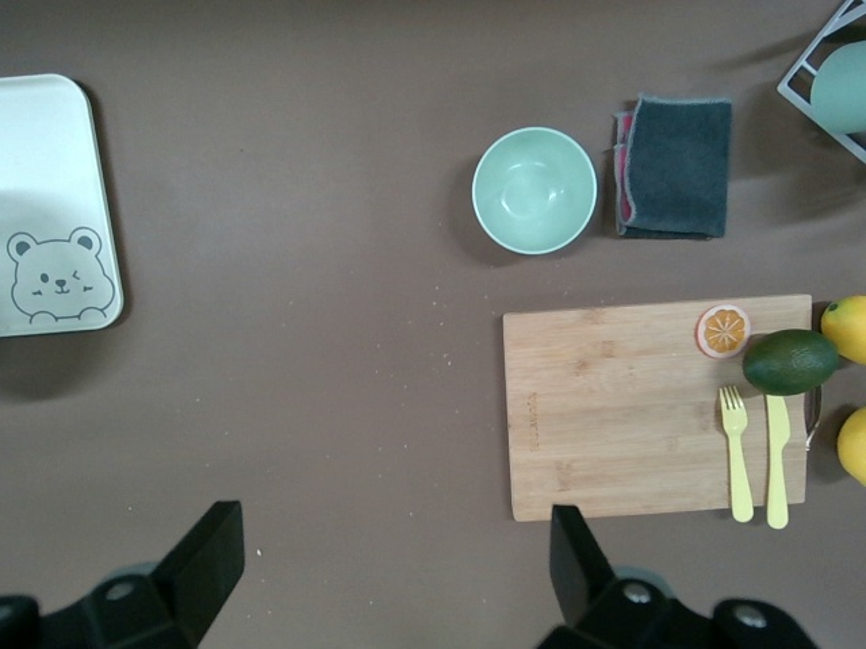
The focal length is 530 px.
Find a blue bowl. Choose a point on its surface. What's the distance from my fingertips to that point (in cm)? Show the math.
Where the fingertips would meet: pixel (401, 517), depth ≈ 16.4 cm
Blue bowl: pixel (533, 183), depth ≈ 53.6 cm
Ahead = object depth - fingertip depth = 53.6 - 16.4 = 37.2 cm
Right of the fingertips ≈ 11.1 cm
Down from the fingertips ≈ -20.7 cm
Total distance = sqrt(ahead^2 + right^2 + down^2) = sqrt(37.2^2 + 11.1^2 + (-20.7)^2) = 44.0 cm
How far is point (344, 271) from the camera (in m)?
0.57
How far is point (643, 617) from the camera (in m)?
0.10
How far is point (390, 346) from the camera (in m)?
0.58
